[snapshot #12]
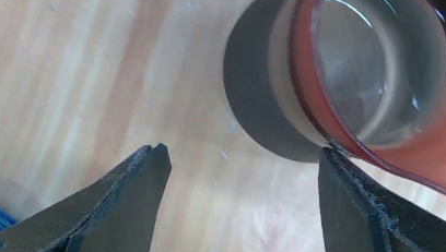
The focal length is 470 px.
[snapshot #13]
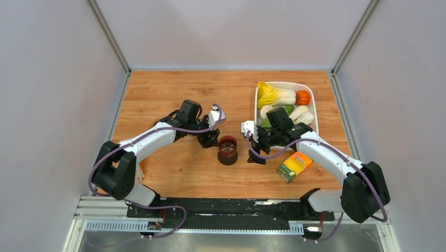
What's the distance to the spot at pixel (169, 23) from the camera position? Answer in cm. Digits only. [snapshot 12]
23.3
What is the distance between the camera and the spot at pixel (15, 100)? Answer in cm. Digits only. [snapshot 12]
22.9
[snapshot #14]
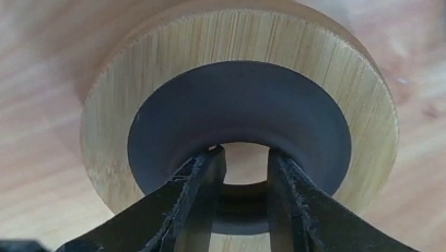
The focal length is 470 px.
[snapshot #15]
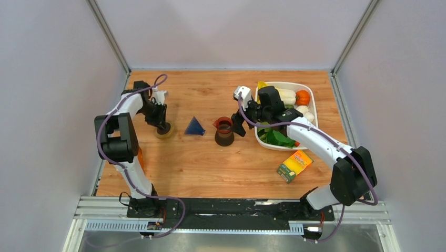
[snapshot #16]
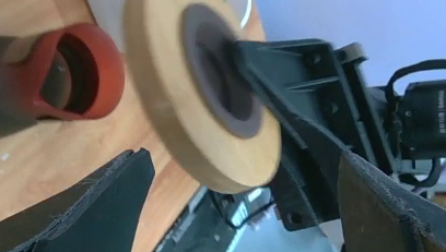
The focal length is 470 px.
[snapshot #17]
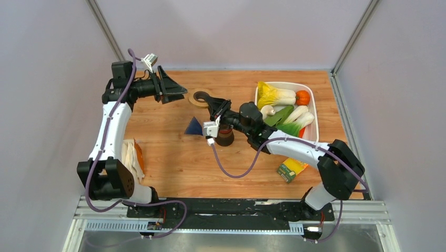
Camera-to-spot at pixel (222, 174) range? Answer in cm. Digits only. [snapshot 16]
17.1
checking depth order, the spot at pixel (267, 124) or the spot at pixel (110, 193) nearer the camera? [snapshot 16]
spot at pixel (110, 193)
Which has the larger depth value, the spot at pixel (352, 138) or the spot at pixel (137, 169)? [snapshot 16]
spot at pixel (352, 138)
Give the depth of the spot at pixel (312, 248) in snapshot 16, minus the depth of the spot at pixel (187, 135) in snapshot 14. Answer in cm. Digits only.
90.9
